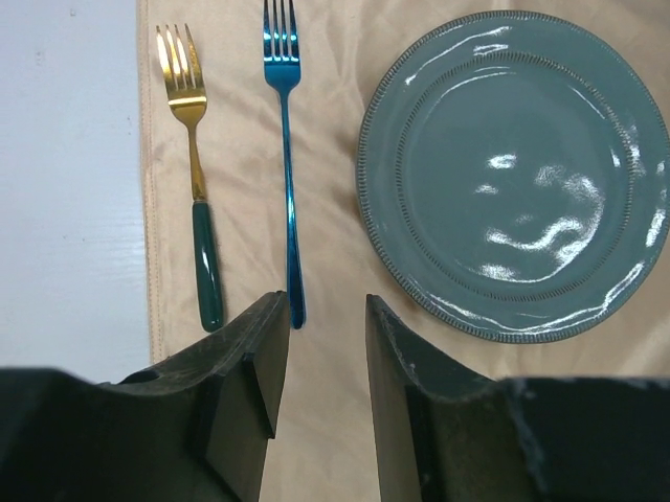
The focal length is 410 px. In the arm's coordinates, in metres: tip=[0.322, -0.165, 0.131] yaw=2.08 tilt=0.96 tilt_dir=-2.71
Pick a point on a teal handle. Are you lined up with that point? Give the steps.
Teal handle: at (210, 297)
Spot straight below the gripper: (314, 292)
Gap right in the picture ≈ -0.063 m
Gap up in the picture ≈ -0.002 m
Picture right, in the arm's axes = (cos(yaw), sin(yaw)) = (cos(2.08), sin(2.08)) = (-0.487, 0.873)
Picture up, in the arm's axes = (-sin(yaw), cos(yaw)) = (-0.873, -0.487)
Move = gap right · picture right + gap up · picture up = -0.063 · (-0.487, 0.873) + (-0.002) · (-0.873, -0.487) = (0.032, -0.054) m
Goal = tip + move = (0.322, -0.165) + (0.032, -0.054) = (0.354, -0.219) m
Length of the move = √(0.032² + (-0.054)²) = 0.063 m
Lined up (within 0.02 m)? 0.063 ≥ 0.02, so no
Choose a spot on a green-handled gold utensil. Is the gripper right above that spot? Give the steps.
Green-handled gold utensil: at (182, 73)
Spot straight below the gripper: (314, 292)
Gap right in the picture ≈ -0.086 m
Gap up in the picture ≈ 0.140 m
Picture right, in the arm's axes = (cos(yaw), sin(yaw)) = (cos(2.08), sin(2.08)) = (-0.487, 0.873)
Picture up, in the arm's axes = (-sin(yaw), cos(yaw)) = (-0.873, -0.487)
Move = gap right · picture right + gap up · picture up = -0.086 · (-0.487, 0.873) + 0.140 · (-0.873, -0.487) = (-0.080, -0.143) m
Goal = tip + move = (0.322, -0.165) + (-0.080, -0.143) = (0.242, -0.308) m
Length of the move = √((-0.080)² + (-0.143)²) = 0.164 m
Lined up (within 0.02 m)? 0.164 ≥ 0.02, so no
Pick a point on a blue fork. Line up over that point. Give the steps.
Blue fork: at (280, 47)
Spot straight below the gripper: (314, 292)
Gap right in the picture ≈ -0.025 m
Gap up in the picture ≈ 0.159 m
Picture right, in the arm's axes = (cos(yaw), sin(yaw)) = (cos(2.08), sin(2.08)) = (-0.487, 0.873)
Picture up, in the arm's axes = (-sin(yaw), cos(yaw)) = (-0.873, -0.487)
Move = gap right · picture right + gap up · picture up = -0.025 · (-0.487, 0.873) + 0.159 · (-0.873, -0.487) = (-0.127, -0.099) m
Goal = tip + move = (0.322, -0.165) + (-0.127, -0.099) = (0.195, -0.264) m
Length of the move = √((-0.127)² + (-0.099)²) = 0.161 m
Lined up before moving (within 0.02 m)? 0.161 ≥ 0.02, so no
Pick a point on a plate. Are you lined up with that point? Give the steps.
Plate: at (515, 151)
Spot straight below the gripper: (314, 292)
Gap right in the picture ≈ 0.135 m
Gap up in the picture ≈ 0.096 m
Picture right, in the arm's axes = (cos(yaw), sin(yaw)) = (cos(2.08), sin(2.08)) = (-0.487, 0.873)
Picture up, in the arm's axes = (-sin(yaw), cos(yaw)) = (-0.873, -0.487)
Move = gap right · picture right + gap up · picture up = 0.135 · (-0.487, 0.873) + 0.096 · (-0.873, -0.487) = (-0.150, 0.071) m
Goal = tip + move = (0.322, -0.165) + (-0.150, 0.071) = (0.172, -0.094) m
Length of the move = √((-0.150)² + 0.071²) = 0.166 m
Lined up (within 0.02 m)? 0.166 ≥ 0.02, so no
